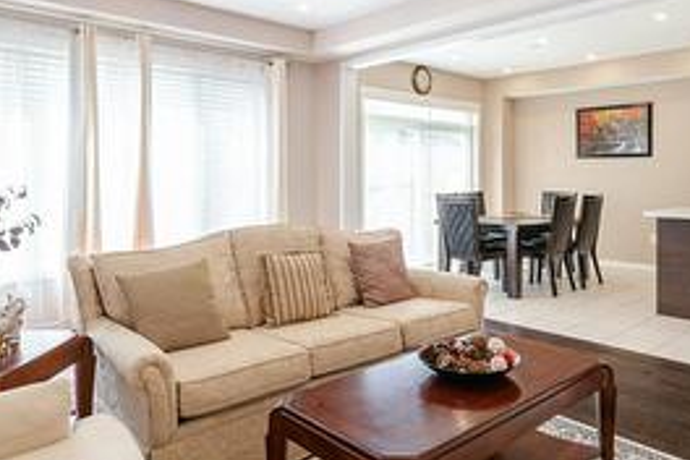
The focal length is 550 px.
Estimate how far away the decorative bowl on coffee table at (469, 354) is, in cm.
208.6
